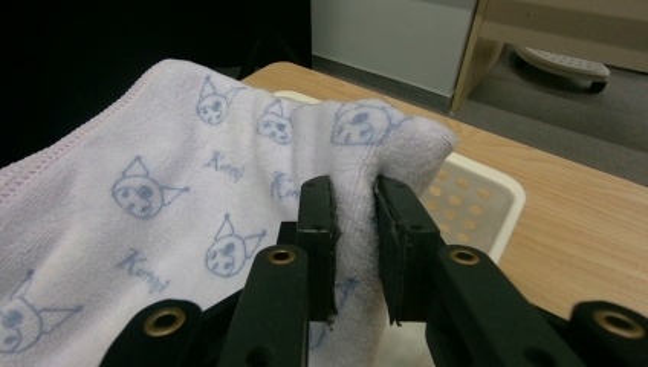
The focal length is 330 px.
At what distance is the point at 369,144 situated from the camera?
0.101 meters

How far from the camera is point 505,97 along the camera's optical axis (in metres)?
1.442

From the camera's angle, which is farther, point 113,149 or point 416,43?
point 416,43

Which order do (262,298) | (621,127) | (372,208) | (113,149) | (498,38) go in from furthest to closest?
(621,127) > (498,38) > (113,149) > (372,208) > (262,298)

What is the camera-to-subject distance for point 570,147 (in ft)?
3.950

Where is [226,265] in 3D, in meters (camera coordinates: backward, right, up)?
(-0.118, -0.034, -0.029)

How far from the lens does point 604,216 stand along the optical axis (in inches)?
11.26

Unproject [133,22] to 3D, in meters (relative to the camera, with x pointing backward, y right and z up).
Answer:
(-0.912, -0.525, 0.445)

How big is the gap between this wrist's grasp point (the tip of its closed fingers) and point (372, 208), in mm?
19

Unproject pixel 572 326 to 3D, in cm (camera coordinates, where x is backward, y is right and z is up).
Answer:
(-5.7, 4.3, -2.5)

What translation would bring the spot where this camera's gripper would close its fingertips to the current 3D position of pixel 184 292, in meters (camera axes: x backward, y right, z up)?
(-0.004, -0.058, -0.032)

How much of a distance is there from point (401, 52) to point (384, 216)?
1.380 metres

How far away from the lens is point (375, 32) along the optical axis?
1325 mm

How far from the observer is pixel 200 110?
0.552ft

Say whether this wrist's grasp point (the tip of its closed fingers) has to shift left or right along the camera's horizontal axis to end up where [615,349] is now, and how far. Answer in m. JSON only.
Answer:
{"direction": "right", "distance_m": 0.035}

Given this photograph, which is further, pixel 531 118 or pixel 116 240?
pixel 531 118

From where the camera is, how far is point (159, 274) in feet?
0.403

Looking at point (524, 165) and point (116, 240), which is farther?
point (524, 165)

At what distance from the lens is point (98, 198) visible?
12.7 centimetres

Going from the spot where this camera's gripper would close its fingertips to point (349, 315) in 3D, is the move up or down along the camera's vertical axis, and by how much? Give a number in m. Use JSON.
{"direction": "down", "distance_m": 0.028}

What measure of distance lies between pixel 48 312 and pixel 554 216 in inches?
13.47

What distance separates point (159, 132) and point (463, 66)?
51.91 inches

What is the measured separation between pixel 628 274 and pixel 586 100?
1.508m

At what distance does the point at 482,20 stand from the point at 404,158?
1286 millimetres

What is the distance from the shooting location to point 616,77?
1505 mm

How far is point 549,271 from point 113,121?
0.995 feet

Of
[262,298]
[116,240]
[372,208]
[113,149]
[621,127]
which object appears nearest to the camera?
[262,298]
